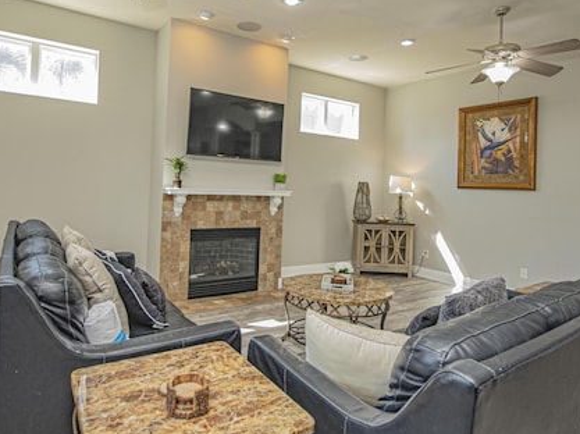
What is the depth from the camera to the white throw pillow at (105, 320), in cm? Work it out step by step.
Opposite edges: (105, 300), (105, 344)
True size across the view ~ 19.0 cm
Apparent size = 344 - 300 = 44 px
Focal length ~ 410 px
Depth = focal length * true size / apparent size = 410 * 19.0 / 44 = 177.0 cm
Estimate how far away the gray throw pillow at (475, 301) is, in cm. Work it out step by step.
Opposite edges: (438, 310), (506, 285)
True size across the view ~ 32.1 cm
Apparent size = sqrt((506 - 438)**2 + (310 - 285)**2) = 72 px
Depth = focal length * true size / apparent size = 410 * 32.1 / 72 = 182.8 cm
